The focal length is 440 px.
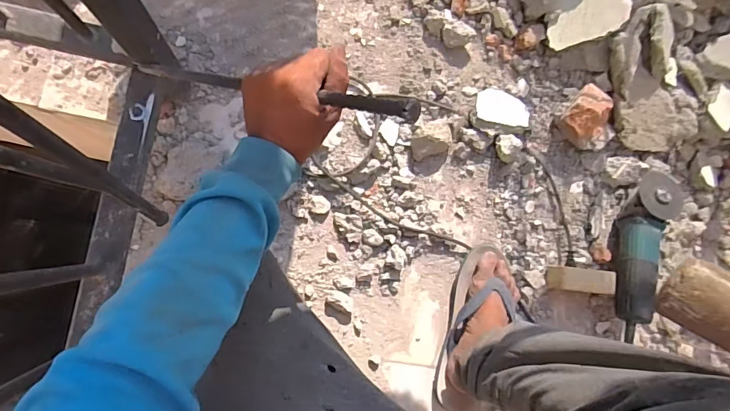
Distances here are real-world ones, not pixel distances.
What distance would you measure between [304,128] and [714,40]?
36.27 inches

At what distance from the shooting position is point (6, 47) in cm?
68.8

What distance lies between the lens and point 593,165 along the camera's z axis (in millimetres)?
834

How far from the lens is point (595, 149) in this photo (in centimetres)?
82.2

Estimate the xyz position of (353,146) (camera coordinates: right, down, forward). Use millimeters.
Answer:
(-19, -102, 773)

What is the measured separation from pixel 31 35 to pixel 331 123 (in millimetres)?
454

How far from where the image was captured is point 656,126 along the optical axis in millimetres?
822

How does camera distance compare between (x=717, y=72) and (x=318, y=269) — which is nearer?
(x=318, y=269)

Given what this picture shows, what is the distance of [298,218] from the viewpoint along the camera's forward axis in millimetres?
743

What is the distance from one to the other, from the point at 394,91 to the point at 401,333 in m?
0.42

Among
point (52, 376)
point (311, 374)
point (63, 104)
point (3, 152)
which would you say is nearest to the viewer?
point (52, 376)

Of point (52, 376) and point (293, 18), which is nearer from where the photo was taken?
point (52, 376)

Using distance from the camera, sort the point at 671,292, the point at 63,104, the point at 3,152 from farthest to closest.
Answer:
1. the point at 63,104
2. the point at 3,152
3. the point at 671,292

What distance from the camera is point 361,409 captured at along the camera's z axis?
434 mm

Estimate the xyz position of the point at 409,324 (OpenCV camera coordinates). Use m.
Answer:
(0.077, 0.205, 0.764)

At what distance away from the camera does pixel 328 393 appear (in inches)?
17.37

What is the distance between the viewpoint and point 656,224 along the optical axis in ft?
2.53

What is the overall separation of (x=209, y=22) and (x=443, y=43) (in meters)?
0.41

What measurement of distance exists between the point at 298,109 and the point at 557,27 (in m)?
0.65

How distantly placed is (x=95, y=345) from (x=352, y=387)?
25.0 cm

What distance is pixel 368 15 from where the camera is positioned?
2.622ft

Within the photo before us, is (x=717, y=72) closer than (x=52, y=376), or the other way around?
(x=52, y=376)

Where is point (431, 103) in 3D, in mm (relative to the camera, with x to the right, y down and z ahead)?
(119, -182, 794)
